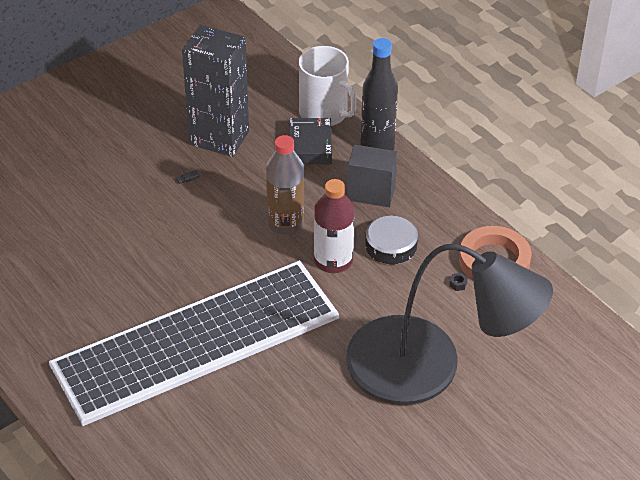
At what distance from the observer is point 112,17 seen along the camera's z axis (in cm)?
276.3

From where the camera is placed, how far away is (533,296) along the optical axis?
2.052m

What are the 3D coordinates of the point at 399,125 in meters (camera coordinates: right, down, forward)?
(0.213, -0.307, 3.983)

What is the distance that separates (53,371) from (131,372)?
0.121m

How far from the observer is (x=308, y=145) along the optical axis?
8.430ft

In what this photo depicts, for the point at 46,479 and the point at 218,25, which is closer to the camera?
the point at 218,25

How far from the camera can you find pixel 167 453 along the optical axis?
2159 millimetres

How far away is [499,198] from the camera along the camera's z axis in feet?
12.453

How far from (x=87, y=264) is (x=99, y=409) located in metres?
0.307

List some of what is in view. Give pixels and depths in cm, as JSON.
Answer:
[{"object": "box", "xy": [216, 90], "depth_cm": 248.7}, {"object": "mug", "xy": [325, 85], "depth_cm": 257.2}]

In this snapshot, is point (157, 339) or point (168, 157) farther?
point (168, 157)

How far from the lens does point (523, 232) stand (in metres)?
3.714

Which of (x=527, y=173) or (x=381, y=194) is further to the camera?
(x=527, y=173)

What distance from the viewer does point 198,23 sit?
2.841 m

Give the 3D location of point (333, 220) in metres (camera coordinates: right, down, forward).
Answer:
(0.021, -0.030, 2.317)

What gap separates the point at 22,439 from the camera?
3272mm

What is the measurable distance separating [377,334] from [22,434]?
127.1 centimetres

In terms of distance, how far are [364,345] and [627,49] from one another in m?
2.019
